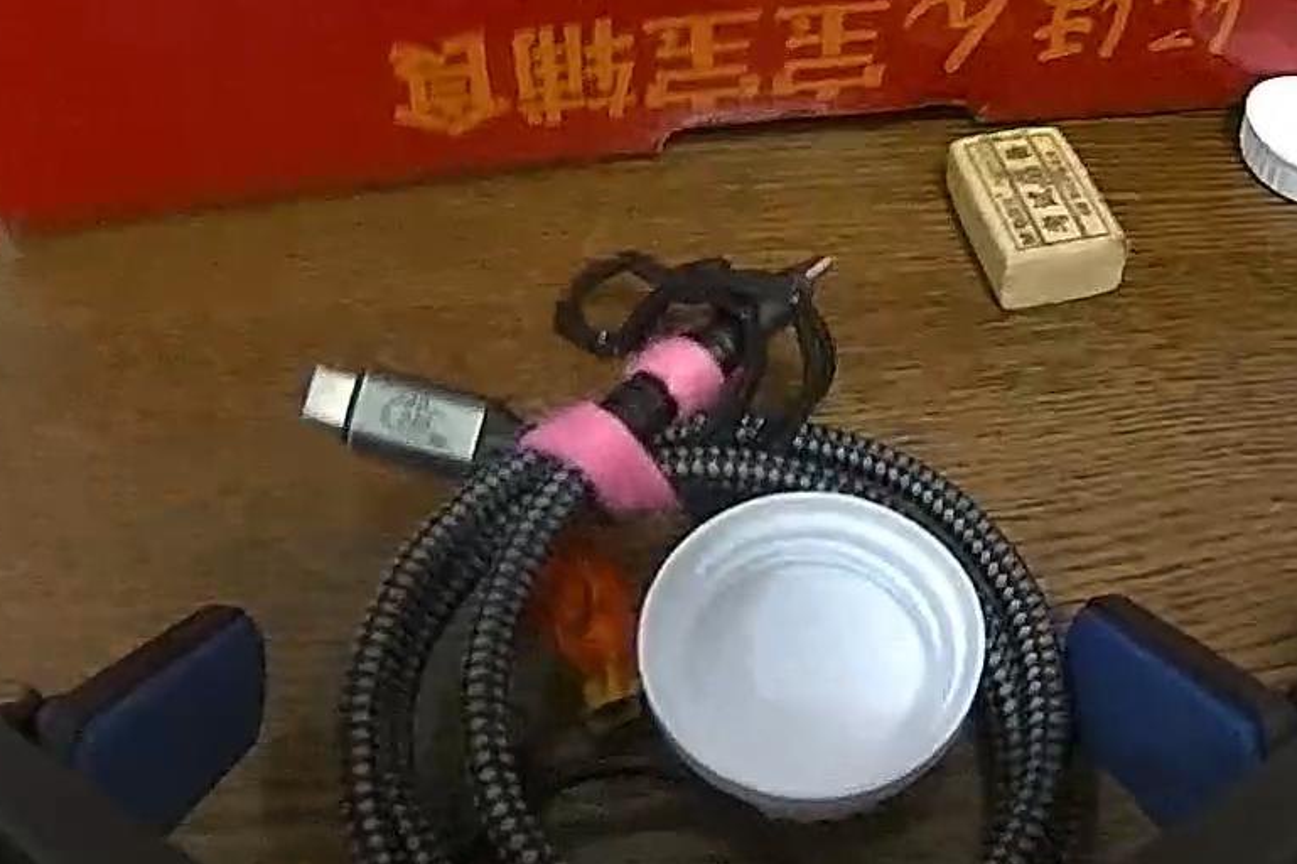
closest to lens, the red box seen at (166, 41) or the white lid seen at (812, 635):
The white lid.
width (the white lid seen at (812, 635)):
4.0 cm.
